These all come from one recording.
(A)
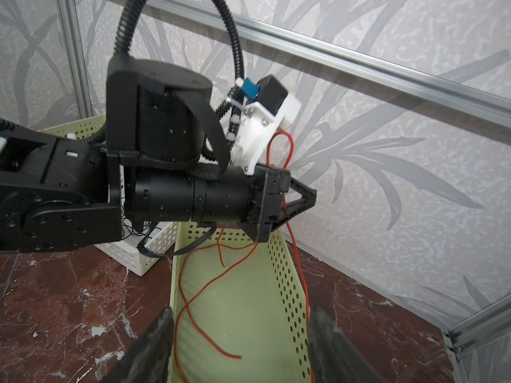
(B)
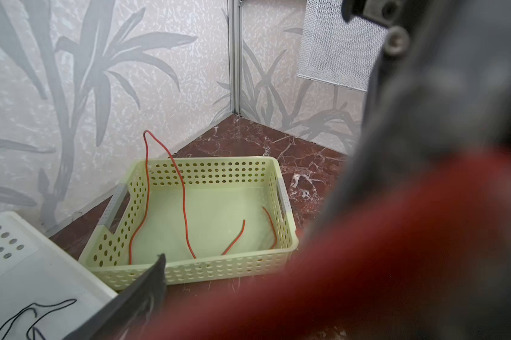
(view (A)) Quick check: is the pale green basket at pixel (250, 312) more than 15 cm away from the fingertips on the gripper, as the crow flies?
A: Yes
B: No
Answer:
A
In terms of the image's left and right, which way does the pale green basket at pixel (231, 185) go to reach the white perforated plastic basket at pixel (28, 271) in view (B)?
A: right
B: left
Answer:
B
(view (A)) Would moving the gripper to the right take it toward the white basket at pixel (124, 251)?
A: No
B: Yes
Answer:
A
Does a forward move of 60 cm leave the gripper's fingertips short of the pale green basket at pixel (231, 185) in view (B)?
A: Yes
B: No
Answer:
B
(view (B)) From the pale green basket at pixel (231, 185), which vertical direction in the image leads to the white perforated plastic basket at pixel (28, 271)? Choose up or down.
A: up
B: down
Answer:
B
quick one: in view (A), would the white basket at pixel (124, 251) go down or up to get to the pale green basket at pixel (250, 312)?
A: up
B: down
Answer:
B
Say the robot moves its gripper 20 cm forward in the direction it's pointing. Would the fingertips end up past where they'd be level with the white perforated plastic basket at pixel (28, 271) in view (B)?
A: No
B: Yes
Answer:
B
